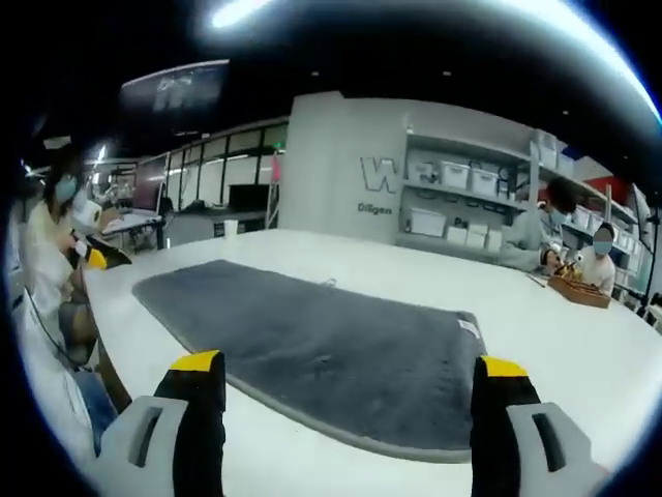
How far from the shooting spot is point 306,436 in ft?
0.492

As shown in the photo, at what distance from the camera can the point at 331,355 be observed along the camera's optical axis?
268 millimetres

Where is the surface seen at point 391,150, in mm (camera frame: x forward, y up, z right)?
(2542, 1390, 618)

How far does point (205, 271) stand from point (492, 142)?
3158mm

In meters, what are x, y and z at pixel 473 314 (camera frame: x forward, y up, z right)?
(0.420, -0.126, 0.292)

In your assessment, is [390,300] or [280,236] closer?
[390,300]

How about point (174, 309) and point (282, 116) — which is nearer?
point (174, 309)

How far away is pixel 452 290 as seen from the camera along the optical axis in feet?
1.870

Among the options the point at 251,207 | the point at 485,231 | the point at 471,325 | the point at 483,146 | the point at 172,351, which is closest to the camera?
the point at 172,351

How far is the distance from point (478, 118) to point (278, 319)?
125.22 inches

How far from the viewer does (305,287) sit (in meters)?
0.485

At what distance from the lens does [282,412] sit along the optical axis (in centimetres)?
17.0

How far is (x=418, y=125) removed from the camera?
234.6cm

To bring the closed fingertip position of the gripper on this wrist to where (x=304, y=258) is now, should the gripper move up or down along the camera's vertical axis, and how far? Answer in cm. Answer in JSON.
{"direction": "up", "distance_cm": 5.5}

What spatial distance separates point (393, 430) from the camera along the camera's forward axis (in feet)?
0.515

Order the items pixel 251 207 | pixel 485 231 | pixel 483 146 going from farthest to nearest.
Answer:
1. pixel 251 207
2. pixel 485 231
3. pixel 483 146

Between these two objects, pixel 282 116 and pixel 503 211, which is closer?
pixel 503 211

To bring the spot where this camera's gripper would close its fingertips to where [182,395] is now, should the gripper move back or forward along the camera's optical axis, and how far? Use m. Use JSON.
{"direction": "back", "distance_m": 0.072}

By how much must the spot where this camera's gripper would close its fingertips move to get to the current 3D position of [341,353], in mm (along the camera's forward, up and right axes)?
(147, -72, -14)

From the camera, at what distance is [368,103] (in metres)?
2.456

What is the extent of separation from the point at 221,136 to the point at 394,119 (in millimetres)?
3607

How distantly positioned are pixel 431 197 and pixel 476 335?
2511 mm

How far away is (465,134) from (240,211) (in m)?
3.118

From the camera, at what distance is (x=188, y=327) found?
0.869 feet

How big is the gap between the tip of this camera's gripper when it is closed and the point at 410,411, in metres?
0.131

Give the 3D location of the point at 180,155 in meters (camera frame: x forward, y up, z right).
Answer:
(4.074, 2.689, -4.280)

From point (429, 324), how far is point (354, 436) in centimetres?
27.0
